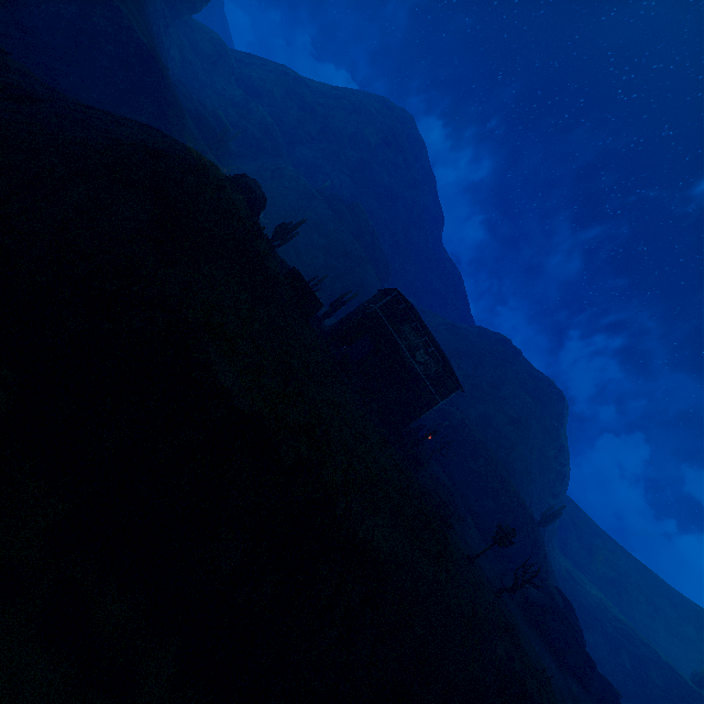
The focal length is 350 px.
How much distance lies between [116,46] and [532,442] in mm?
70447

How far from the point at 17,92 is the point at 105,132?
437cm

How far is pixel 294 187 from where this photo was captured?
63.0 m

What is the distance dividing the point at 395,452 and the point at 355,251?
4455 cm

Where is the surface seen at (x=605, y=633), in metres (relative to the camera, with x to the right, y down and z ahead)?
(38.42, 42.59, 53.34)

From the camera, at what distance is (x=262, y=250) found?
20.1m

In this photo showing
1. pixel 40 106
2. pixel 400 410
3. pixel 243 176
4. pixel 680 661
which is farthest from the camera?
pixel 680 661

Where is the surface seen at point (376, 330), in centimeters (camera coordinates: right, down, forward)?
(187, -162, 2662)

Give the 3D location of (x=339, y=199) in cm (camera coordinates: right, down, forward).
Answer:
(-270, -3249, 7506)

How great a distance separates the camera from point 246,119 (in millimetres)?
70312

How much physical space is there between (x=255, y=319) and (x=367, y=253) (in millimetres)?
55643

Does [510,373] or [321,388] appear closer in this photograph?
[321,388]

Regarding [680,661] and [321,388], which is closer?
[321,388]

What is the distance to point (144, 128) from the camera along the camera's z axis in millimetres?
18625

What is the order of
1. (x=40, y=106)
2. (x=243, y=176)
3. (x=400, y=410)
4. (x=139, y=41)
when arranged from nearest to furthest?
1. (x=40, y=106)
2. (x=243, y=176)
3. (x=400, y=410)
4. (x=139, y=41)

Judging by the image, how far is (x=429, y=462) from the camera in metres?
34.9

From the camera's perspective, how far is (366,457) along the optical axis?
58.0 feet

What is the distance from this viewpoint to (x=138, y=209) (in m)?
13.9

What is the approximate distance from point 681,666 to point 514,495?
59511mm

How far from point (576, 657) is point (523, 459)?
29.1m

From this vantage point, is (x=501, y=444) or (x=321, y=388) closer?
(x=321, y=388)

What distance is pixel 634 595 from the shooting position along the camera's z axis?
74.9 m

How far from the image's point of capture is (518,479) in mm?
50469
